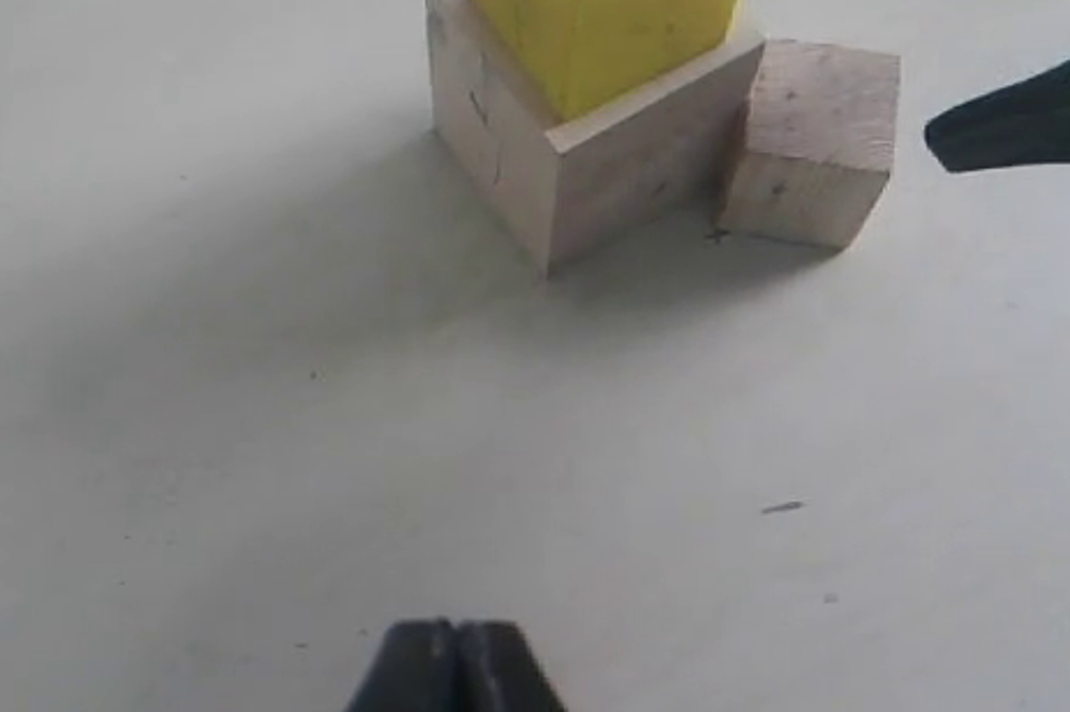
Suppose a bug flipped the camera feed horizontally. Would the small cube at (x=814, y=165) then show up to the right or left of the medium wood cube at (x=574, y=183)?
left
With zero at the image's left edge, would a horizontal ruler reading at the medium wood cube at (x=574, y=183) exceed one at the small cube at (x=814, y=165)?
no
